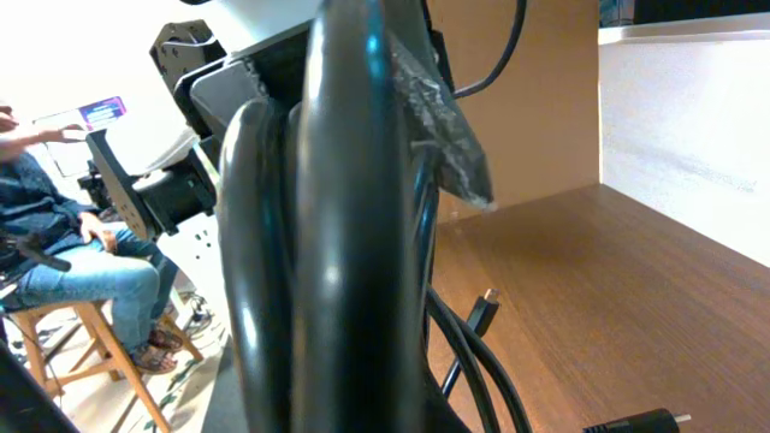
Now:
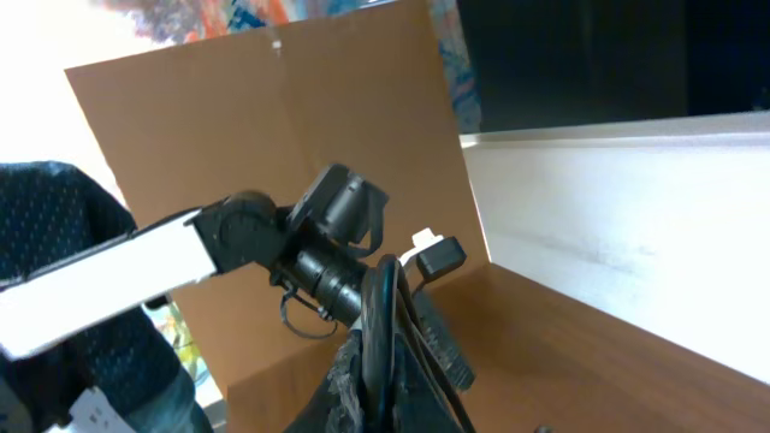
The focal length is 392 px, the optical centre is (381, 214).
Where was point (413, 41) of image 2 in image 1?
out of view
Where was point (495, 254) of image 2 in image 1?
[607, 173]
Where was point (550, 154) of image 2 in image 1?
[725, 50]
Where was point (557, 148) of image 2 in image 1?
[741, 41]
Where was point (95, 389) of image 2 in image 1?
moved
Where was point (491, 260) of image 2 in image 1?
[602, 180]
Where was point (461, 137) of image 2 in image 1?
[602, 31]
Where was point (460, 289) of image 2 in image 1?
[559, 205]
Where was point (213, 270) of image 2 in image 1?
moved
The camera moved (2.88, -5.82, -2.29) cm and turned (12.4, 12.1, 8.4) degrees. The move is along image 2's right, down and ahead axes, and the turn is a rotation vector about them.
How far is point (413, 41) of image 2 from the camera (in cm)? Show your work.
Match in image 1: out of view, so can't triangulate
Estimated depth: about 98.9 cm
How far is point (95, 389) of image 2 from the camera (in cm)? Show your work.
Match in image 1: it moved, so can't triangulate
Estimated depth: about 38.9 cm
